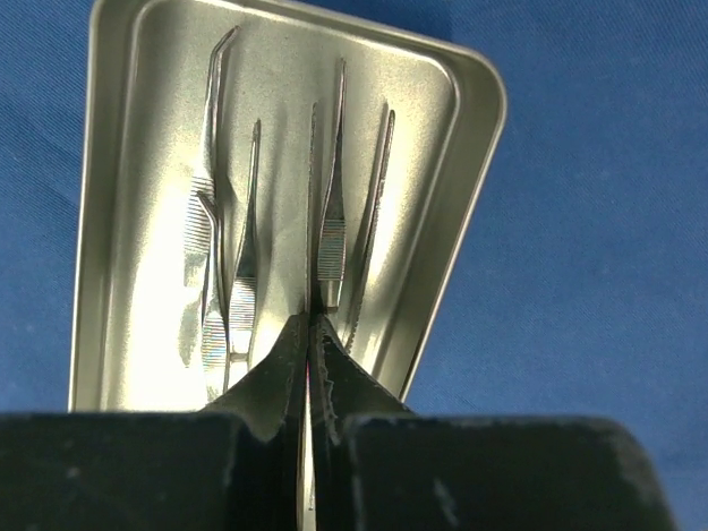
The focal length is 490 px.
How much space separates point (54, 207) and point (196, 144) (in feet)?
0.143

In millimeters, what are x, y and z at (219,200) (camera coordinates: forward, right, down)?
(132, -37, -18)

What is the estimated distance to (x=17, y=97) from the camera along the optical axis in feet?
0.379

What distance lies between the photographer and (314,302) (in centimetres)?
14.9

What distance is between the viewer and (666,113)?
0.138m

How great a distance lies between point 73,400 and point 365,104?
124mm

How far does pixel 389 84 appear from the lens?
12.7cm

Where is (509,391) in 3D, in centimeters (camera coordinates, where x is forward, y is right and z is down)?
(17.0, 5.2, 4.3)

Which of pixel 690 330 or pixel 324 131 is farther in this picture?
pixel 690 330

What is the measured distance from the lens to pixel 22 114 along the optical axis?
0.117m

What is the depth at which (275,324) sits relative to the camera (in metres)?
0.151

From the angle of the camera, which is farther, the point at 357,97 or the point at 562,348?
the point at 562,348

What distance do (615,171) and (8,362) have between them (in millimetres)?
190

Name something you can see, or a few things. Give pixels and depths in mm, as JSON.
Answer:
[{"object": "tray", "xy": [94, 222], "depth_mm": 128}]

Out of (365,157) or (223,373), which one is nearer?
(365,157)

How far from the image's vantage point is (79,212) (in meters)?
0.125

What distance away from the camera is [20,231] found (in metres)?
0.128

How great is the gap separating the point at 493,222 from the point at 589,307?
0.045 metres
